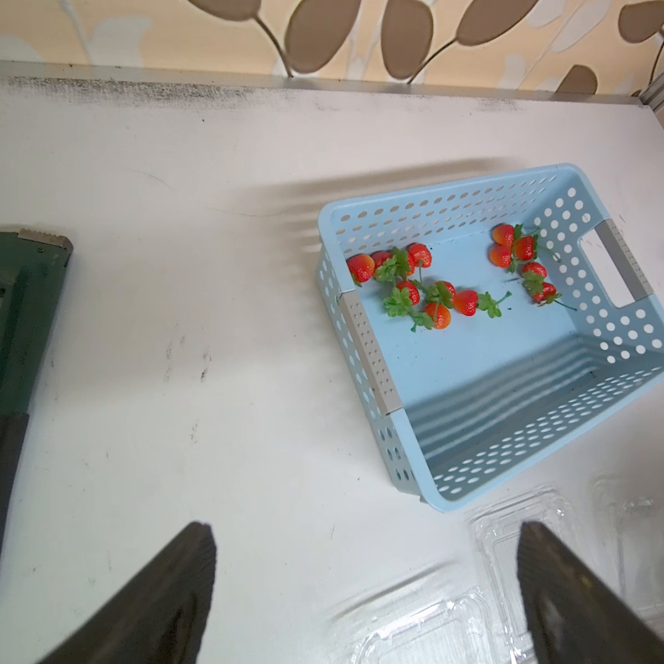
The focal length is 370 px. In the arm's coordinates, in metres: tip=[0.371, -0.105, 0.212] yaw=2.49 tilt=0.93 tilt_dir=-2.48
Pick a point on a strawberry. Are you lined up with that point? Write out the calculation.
Strawberry: pixel (503, 233)
Spot straight below the gripper: (277, 518)
Gap right in the picture ~ 0.218 m
Gap up in the picture ~ 0.267 m
Picture right, in the arm's axes = (cos(yaw), sin(yaw)) = (cos(2.49), sin(2.49)) = (-0.795, 0.606)
Picture up, in the arm's axes = (-sin(yaw), cos(yaw)) = (-0.606, -0.795)
Move = gap right * picture right + gap up * picture up = 0.218 * (-0.795, 0.606) + 0.267 * (-0.606, -0.795) = (-0.335, -0.080) m
New position = tip + move = (0.371, -0.105) + (-0.335, -0.080) = (0.036, -0.185) m
Length of the move = sqrt((-0.335)**2 + (-0.080)**2) = 0.344 m
Lined up (within 0.02 m)? 0.344 >= 0.02, so no
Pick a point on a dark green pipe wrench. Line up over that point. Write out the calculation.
Dark green pipe wrench: pixel (12, 266)
Spot straight below the gripper: (277, 518)
Gap right in the picture ~ -0.191 m
Gap up in the picture ~ 0.145 m
Picture right, in the arm's axes = (cos(yaw), sin(yaw)) = (cos(2.49), sin(2.49)) = (-0.795, 0.606)
Picture up, in the arm's axes = (-sin(yaw), cos(yaw)) = (-0.606, -0.795)
Move = gap right * picture right + gap up * picture up = -0.191 * (-0.795, 0.606) + 0.145 * (-0.606, -0.795) = (0.064, -0.231) m
New position = tip + move = (0.371, -0.105) + (0.064, -0.231) = (0.435, -0.336) m
Length of the move = sqrt(0.064**2 + (-0.231)**2) = 0.240 m
Lined up before the move (within 0.02 m)? 0.240 >= 0.02, so no
